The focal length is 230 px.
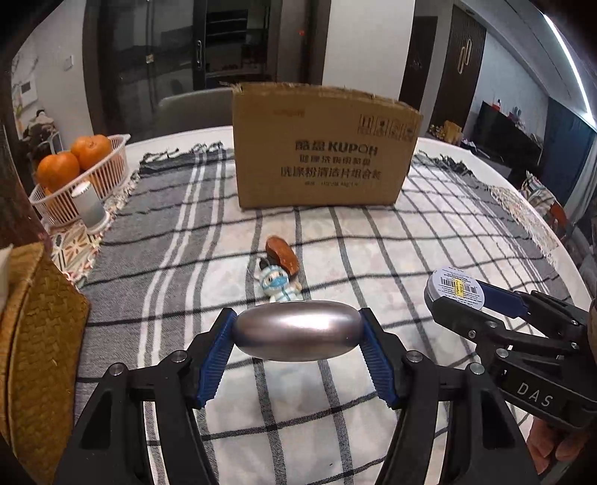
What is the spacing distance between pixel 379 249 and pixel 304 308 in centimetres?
19.3

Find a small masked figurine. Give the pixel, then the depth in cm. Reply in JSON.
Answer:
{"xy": [278, 285], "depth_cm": 19.4}

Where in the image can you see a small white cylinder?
(88, 205)

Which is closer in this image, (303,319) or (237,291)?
(303,319)

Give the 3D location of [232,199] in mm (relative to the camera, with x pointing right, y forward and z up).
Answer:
(-90, 309, 77)

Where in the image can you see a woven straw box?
[34, 336]

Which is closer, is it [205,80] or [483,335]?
[483,335]

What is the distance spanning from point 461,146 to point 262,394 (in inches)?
123.68

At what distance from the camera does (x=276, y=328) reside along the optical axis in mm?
93

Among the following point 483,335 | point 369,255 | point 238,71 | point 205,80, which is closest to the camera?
point 483,335

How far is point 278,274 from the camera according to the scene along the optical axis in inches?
7.87

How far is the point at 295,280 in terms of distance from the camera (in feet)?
0.743

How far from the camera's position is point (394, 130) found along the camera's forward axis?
227 millimetres

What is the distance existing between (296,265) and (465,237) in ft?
0.943

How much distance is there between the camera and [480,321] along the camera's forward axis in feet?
0.303

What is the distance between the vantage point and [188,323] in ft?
0.604

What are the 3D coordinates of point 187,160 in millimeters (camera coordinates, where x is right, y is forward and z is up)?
(-215, 393, 184)

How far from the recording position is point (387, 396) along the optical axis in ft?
0.211

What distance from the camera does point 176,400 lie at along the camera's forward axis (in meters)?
0.052

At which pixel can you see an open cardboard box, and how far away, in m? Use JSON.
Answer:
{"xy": [325, 149], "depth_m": 0.240}

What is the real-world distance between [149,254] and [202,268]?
0.075 meters
